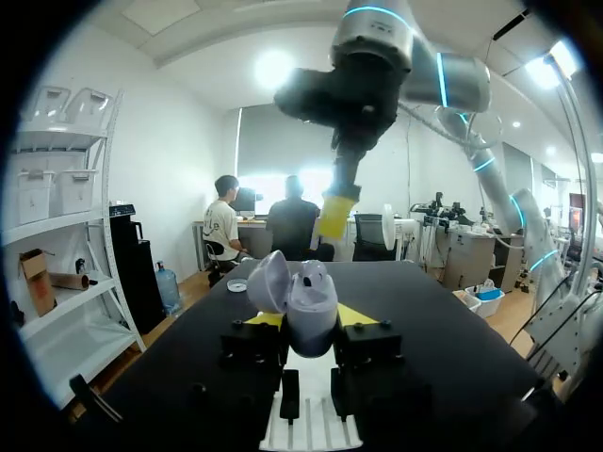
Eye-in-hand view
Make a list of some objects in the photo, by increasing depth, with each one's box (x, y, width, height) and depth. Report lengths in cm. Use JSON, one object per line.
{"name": "blue water bottle", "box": [155, 261, 27, 54], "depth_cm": 135.4}
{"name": "black office chair", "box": [204, 240, 33, 48], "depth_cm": 171.8}
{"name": "black office chair", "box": [352, 214, 44, 48], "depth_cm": 178.7}
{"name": "computer monitor", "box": [231, 187, 25, 30], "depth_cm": 247.5}

